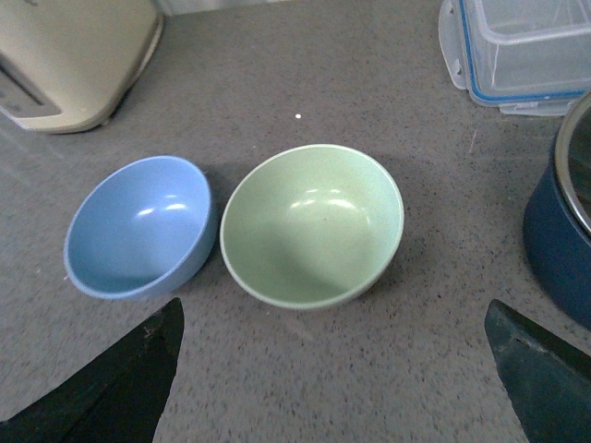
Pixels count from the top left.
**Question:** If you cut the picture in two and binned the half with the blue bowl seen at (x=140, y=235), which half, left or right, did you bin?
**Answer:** left

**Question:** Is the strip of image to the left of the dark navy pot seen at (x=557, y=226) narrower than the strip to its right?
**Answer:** no

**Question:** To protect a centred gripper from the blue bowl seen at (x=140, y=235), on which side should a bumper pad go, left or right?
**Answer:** left

